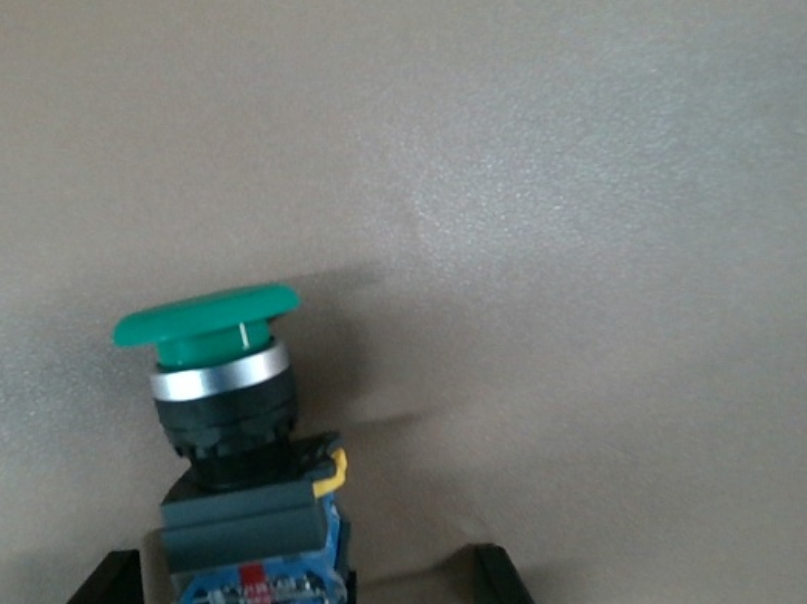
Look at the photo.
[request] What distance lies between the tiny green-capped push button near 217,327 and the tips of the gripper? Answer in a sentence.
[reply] I'd put it at 3.1 in.
